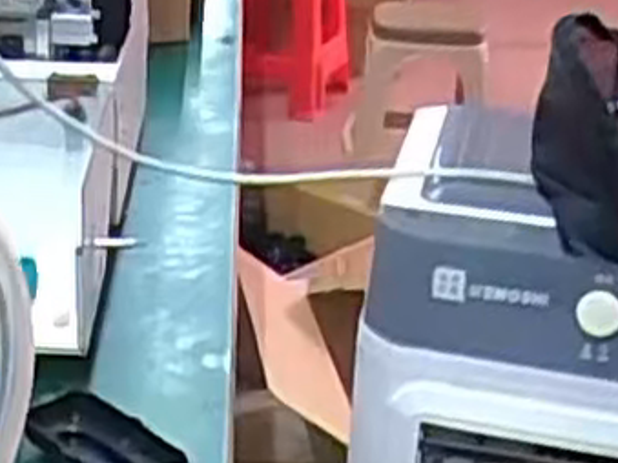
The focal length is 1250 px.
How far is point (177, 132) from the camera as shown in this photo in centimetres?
138.1

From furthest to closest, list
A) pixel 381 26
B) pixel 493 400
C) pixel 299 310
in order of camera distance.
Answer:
1. pixel 381 26
2. pixel 299 310
3. pixel 493 400

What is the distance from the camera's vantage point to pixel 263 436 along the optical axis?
2061 millimetres

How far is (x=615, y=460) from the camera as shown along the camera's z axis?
2.417ft

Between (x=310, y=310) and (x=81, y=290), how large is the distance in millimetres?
1215

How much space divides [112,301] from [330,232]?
5.256 ft

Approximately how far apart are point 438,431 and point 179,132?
700mm

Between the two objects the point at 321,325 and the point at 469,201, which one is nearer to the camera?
the point at 469,201

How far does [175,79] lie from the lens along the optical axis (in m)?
1.487

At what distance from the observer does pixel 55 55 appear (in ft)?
3.247

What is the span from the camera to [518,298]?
0.738 metres

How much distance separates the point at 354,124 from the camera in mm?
2935

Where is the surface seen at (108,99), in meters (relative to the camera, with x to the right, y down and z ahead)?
(-0.156, -0.103, 0.967)

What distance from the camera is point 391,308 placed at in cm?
74.3

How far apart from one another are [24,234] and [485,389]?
43.5 centimetres

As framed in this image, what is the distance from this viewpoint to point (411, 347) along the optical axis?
74.4 centimetres

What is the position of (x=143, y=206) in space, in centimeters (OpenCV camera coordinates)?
(-14.1, -2.1, 106.0)

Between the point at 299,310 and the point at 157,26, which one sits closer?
the point at 157,26

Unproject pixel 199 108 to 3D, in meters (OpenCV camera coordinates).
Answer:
(-0.129, -0.145, 1.471)

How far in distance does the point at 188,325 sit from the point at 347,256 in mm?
1187

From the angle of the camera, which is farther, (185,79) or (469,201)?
(185,79)

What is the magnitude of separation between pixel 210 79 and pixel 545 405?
879 mm

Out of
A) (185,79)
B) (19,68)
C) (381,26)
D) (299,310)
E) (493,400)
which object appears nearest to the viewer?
(493,400)
